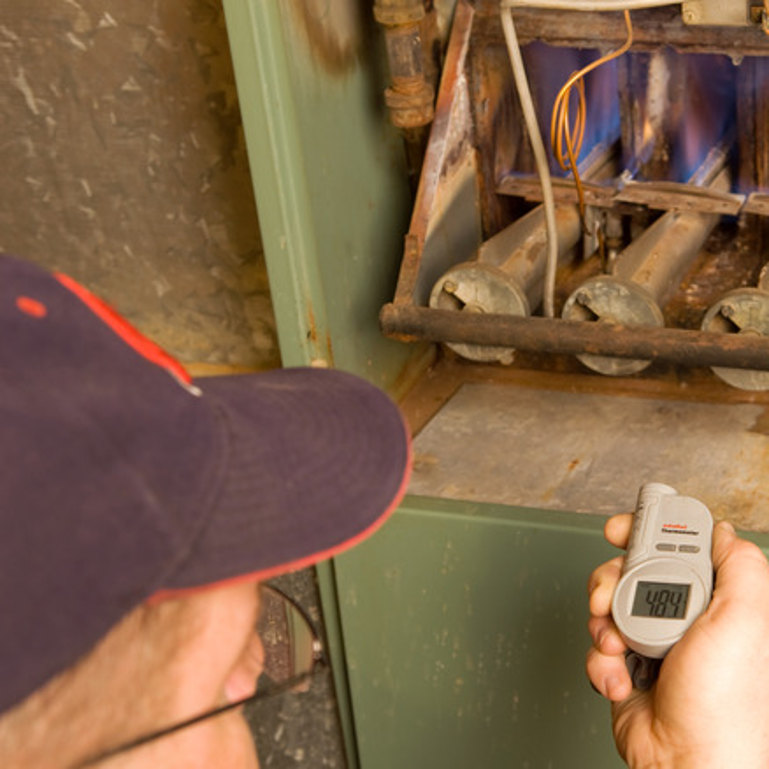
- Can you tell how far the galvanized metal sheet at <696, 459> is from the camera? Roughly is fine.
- Maybe 1.4 meters.
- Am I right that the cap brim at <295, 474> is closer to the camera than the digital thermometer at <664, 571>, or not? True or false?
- True.
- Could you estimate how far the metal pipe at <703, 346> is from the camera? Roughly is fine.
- 1.3 meters, roughly.
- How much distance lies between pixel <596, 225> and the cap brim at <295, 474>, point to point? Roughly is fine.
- They're about 0.6 meters apart.
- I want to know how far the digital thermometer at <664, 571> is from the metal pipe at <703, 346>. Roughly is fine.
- Roughly 0.2 meters in a straight line.
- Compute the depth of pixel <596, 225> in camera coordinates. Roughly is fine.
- I'd estimate 1.5 meters.
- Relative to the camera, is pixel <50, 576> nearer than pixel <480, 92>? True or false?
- True.
